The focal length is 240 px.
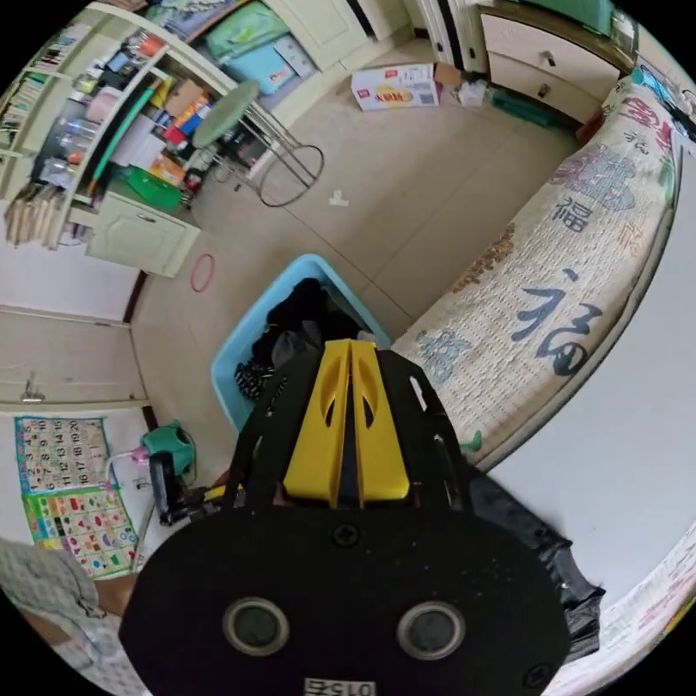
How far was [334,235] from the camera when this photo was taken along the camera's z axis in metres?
0.795

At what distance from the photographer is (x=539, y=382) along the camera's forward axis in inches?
7.82

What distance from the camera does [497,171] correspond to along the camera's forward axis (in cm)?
54.1

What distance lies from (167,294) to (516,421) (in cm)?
191.6

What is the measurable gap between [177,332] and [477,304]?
1578mm

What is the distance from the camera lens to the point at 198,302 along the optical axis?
1187 mm

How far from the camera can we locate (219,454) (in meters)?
1.045

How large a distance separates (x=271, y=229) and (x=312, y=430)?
1.090m

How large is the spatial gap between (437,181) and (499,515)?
0.843 meters

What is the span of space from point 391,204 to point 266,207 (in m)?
0.630

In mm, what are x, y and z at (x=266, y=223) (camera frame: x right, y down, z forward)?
(-369, -560, 981)

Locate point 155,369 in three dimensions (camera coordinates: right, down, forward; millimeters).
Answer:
(-1382, 148, 1412)

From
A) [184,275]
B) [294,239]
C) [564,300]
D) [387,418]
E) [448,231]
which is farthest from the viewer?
[184,275]

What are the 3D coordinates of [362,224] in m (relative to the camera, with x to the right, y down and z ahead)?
(0.046, -0.410, 0.747)

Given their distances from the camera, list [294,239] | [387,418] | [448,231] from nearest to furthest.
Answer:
[387,418]
[448,231]
[294,239]

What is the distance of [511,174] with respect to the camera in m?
0.518

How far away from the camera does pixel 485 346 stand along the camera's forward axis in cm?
23.5

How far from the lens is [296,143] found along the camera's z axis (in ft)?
3.155

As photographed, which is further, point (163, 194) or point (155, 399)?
point (155, 399)

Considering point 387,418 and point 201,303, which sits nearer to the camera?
point 387,418

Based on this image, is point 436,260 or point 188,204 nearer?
point 436,260

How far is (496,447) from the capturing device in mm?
210

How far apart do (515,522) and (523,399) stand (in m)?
0.137
